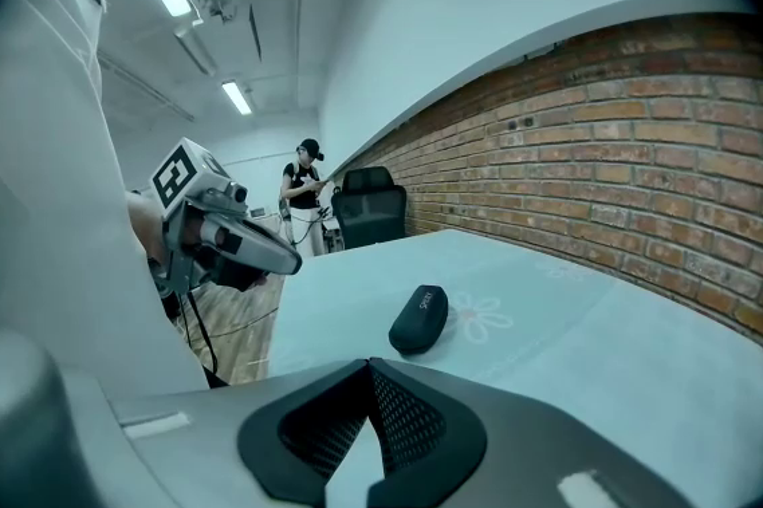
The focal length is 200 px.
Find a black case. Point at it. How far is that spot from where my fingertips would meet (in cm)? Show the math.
Where the fingertips would meet: at (360, 358), depth ~ 10.7 cm
Black case: at (420, 323), depth ~ 27.3 cm
Forward = object depth - fingertip depth = 27.3 - 10.7 = 16.6 cm
Right of the fingertips ~ 7.2 cm
Down from the fingertips ~ 3.1 cm
Distance = sqrt(forward**2 + right**2 + down**2) = sqrt(16.6**2 + 7.2**2 + 3.1**2) = 18.4 cm
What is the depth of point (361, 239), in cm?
135.7
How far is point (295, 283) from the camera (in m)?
0.577
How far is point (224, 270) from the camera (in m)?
0.207
